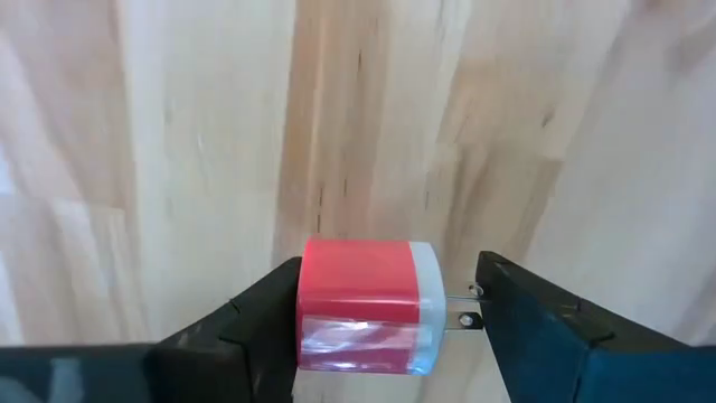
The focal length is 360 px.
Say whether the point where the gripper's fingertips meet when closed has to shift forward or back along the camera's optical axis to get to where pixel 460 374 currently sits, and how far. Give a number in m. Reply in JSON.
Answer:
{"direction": "forward", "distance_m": 0.040}

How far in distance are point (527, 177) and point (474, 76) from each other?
3.6cm

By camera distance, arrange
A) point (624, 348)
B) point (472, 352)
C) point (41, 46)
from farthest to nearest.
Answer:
point (472, 352) → point (41, 46) → point (624, 348)

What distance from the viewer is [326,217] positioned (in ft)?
0.377

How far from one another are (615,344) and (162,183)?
116 millimetres

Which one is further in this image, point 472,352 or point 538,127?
point 472,352

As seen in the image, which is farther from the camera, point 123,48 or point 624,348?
point 123,48

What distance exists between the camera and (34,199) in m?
0.108

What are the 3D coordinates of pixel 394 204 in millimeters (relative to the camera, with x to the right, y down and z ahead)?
(10, 0, 114)

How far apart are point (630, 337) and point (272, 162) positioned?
9.1cm

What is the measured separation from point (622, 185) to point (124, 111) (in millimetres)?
150

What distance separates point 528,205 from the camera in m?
0.116

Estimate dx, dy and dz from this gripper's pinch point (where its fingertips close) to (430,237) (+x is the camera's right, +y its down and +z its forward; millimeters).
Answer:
(13, -8, 10)

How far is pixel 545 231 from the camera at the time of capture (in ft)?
0.396

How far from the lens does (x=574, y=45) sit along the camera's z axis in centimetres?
9.6

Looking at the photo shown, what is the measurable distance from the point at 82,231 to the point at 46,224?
1.0cm

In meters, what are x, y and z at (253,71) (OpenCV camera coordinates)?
(-0.028, -0.035, 0.095)

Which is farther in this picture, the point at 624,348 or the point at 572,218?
the point at 572,218

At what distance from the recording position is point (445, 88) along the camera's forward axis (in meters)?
0.099

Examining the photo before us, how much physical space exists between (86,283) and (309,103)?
0.099 m

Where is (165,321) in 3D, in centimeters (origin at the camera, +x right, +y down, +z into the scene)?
(-7.1, 4.3, 13.1)

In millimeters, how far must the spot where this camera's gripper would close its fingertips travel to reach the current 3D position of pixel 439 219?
22

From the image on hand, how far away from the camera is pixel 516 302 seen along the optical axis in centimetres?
8.1

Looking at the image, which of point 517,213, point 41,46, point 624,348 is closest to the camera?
point 624,348

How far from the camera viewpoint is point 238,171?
0.351ft

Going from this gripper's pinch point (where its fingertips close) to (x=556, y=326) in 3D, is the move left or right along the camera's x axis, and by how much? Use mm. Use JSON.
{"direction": "right", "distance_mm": 27}

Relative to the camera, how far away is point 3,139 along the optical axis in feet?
0.327
